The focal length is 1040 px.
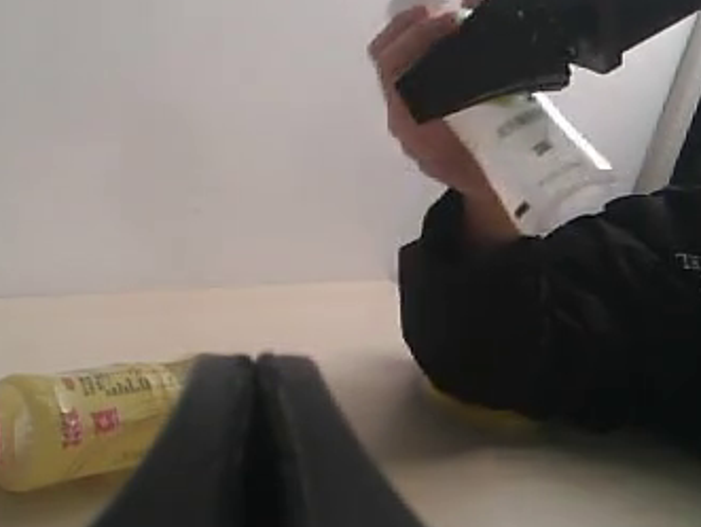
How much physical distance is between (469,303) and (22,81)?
366 mm

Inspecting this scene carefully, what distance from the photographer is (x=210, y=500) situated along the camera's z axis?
8.6cm

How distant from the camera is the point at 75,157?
0.819 metres

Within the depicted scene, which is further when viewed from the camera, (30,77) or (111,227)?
(111,227)

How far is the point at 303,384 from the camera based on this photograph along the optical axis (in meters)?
0.108

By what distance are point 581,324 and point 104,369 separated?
0.362m

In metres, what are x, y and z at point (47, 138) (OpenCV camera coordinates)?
(-0.236, -0.097, 0.793)

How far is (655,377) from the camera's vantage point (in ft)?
2.750

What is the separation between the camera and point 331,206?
104.8 centimetres

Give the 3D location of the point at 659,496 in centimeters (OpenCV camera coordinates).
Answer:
(22.6, 16.9, 82.5)

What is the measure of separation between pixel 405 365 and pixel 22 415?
0.447 metres

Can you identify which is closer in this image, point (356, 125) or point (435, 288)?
point (435, 288)

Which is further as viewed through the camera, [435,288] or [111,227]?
[111,227]

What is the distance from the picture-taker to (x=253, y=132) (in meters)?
0.935

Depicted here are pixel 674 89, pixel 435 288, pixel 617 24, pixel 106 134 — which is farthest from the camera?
pixel 674 89

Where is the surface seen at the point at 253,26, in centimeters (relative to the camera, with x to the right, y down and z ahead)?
(-8.3, -20.4, 88.2)

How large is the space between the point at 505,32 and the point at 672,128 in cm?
89.9

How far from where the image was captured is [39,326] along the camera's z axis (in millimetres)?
795

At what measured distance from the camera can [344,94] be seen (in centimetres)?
99.0

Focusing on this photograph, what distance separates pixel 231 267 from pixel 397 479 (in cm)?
34.4

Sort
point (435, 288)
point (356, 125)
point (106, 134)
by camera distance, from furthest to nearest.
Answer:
point (356, 125)
point (106, 134)
point (435, 288)

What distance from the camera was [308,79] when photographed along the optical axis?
3.118ft

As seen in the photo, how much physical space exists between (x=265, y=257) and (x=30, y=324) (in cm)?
28.7
